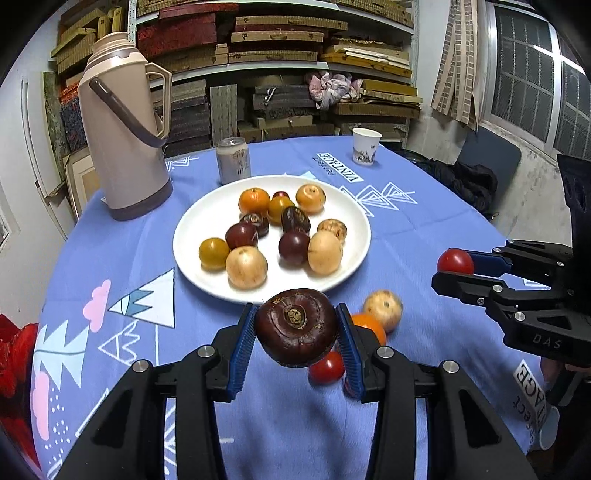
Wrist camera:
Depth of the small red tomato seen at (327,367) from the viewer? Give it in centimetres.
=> 16.5
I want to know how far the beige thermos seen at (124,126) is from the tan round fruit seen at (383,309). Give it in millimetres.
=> 457
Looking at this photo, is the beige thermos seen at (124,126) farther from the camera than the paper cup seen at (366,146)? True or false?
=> False.
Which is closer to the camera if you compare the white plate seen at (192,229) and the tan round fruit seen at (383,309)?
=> tan round fruit
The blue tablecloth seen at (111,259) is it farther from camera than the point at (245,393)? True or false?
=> True.
